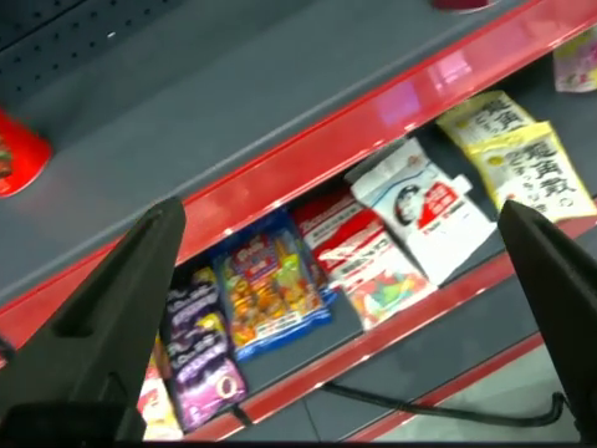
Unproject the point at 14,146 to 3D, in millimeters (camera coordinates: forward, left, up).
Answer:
(372, 249, 68)

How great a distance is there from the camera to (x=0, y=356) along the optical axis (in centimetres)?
32.7

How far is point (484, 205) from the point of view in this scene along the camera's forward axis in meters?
0.655

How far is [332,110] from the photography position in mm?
296

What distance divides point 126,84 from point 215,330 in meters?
0.421

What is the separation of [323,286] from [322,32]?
0.419 m

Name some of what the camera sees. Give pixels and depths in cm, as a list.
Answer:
- snack bags (277, 280): 68.4 cm

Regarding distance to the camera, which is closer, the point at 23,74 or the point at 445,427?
the point at 23,74

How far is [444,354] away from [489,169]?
1.552 ft

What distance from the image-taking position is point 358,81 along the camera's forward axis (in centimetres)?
29.4

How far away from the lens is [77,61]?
0.493 metres

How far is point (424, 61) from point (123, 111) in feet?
0.911

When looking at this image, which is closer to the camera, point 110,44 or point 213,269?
point 110,44

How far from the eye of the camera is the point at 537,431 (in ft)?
2.873

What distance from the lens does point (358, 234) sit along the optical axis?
66.1 centimetres

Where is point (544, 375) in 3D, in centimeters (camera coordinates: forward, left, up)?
(92.5, -57.3, -35.3)

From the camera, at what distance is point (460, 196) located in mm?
649

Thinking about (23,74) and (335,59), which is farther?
(23,74)
